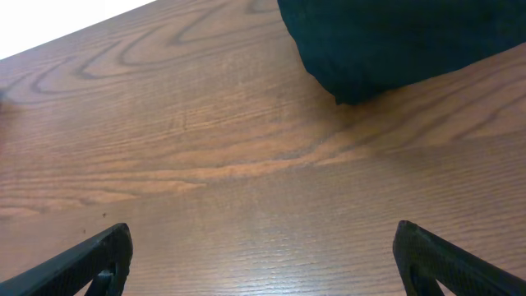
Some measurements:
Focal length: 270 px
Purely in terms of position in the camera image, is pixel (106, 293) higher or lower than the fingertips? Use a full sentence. Pixel (106, 293) is lower in the camera image.
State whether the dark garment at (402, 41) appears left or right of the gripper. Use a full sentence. Horizontally, the dark garment at (402, 41) is offset from the gripper to the right.
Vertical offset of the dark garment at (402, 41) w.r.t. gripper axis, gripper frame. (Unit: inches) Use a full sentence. The gripper's vertical error to the dark garment at (402, 41), expressed in its own frame, is 2.2 inches up.
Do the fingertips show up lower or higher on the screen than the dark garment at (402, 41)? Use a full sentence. The fingertips are lower in the frame.
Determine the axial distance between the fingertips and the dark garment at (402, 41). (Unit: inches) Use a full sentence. To be level with the dark garment at (402, 41), the gripper must still advance 9.2 inches.
